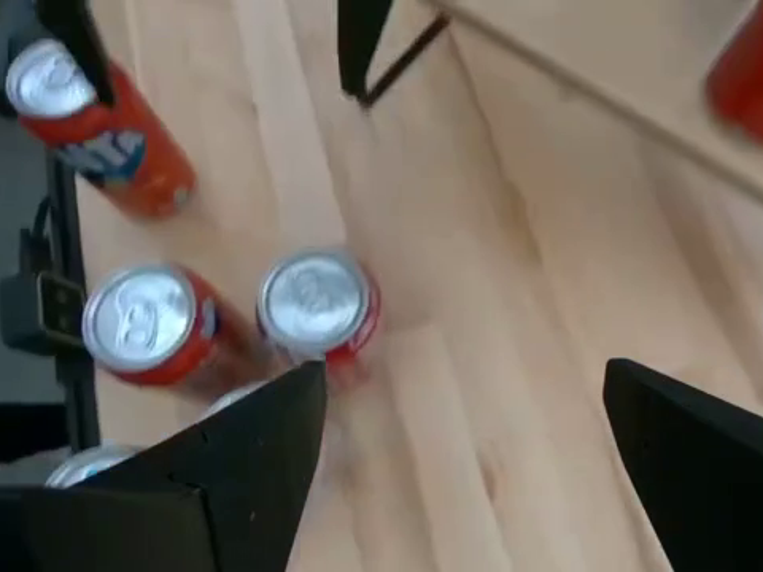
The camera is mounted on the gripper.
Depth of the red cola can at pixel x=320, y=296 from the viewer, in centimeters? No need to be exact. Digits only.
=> 26
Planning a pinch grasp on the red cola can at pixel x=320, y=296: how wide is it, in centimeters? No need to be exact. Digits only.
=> 6
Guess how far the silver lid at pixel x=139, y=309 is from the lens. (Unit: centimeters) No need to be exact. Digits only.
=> 25
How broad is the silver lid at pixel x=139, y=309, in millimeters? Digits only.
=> 53
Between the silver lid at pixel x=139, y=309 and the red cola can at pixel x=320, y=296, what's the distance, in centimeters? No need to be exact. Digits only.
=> 9
